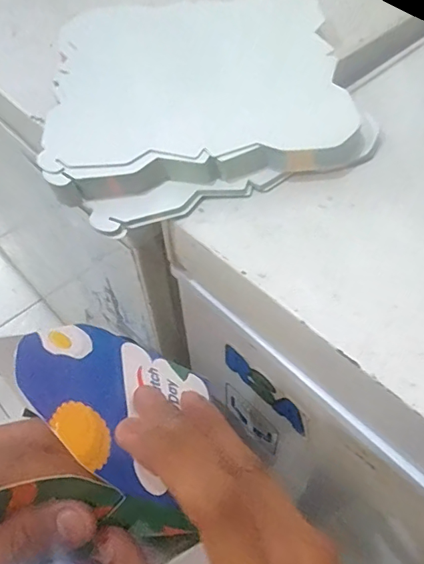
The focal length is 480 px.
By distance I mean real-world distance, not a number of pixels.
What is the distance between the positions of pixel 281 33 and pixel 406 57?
133mm

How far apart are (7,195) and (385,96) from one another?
140.2 centimetres

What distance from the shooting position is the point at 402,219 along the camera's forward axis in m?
0.352

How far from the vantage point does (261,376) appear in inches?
16.37

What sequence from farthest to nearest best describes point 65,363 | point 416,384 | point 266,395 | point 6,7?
point 6,7
point 266,395
point 416,384
point 65,363

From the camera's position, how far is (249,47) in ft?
1.493

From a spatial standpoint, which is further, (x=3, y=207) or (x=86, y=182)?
(x=3, y=207)

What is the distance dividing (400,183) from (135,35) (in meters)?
0.294

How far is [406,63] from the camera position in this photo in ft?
1.571

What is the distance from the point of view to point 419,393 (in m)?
0.273

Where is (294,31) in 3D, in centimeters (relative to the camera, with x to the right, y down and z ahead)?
(7.7, -23.6, 45.8)

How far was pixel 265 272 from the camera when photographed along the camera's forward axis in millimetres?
329

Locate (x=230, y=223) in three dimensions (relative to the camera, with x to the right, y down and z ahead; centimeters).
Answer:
(1.3, -4.3, 35.9)

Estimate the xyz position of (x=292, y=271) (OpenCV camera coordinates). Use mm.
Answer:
(55, -7, 329)

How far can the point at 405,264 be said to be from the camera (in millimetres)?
328

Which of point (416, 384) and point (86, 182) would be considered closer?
point (416, 384)

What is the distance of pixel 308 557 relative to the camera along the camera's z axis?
176 mm

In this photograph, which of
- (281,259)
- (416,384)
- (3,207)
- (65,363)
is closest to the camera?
(65,363)

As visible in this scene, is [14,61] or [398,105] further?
[14,61]

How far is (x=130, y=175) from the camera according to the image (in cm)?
35.7

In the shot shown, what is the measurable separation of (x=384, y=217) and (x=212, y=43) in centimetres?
24.6

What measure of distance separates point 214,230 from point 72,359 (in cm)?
17.1

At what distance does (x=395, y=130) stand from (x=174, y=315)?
0.912ft
